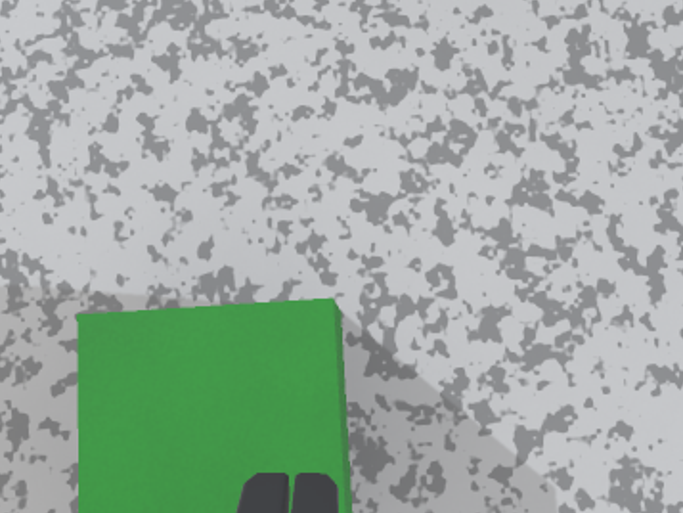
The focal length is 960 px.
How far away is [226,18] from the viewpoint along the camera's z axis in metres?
0.21

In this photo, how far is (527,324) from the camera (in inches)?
7.91

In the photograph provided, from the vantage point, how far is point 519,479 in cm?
19.7

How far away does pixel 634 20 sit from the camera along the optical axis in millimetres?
207

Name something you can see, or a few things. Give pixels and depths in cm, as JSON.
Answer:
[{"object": "block", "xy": [201, 427], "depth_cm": 15.9}]

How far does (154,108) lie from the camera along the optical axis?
208 millimetres

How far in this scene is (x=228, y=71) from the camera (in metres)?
0.21

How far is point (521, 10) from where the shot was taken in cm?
20.8

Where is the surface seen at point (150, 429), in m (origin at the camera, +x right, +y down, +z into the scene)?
(-0.031, 0.028, 0.159)

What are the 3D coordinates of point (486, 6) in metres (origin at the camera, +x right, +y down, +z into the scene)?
(0.032, -0.055, 0.209)

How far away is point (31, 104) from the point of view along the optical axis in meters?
0.21
